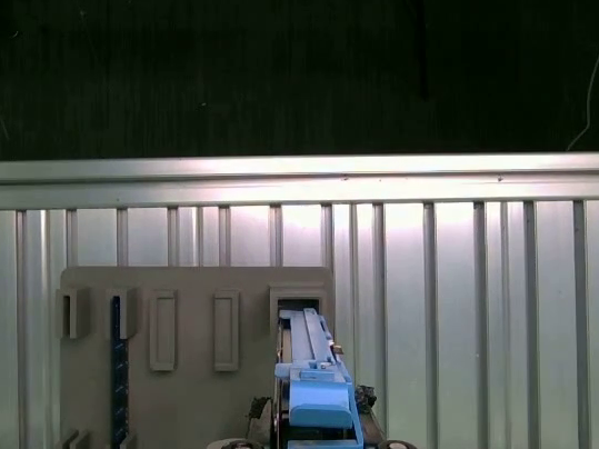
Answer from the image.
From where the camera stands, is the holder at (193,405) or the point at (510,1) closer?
the holder at (193,405)

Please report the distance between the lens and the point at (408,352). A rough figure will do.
Maybe 34 cm.

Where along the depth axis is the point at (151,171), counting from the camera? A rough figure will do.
Estimated at 33 cm.

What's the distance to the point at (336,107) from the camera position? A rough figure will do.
Estimated at 114 cm.

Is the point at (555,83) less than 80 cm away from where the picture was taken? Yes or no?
no

